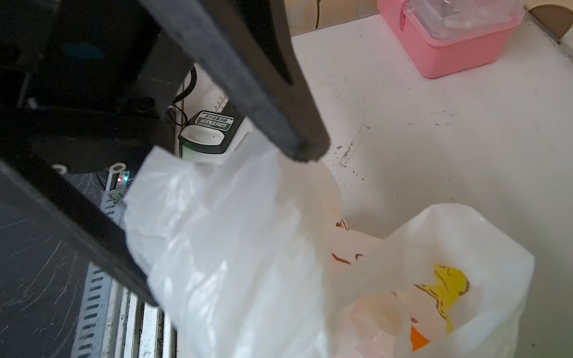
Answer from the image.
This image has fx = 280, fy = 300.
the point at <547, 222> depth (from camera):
13 inches
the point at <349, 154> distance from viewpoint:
17 inches
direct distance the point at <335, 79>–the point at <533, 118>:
13 inches
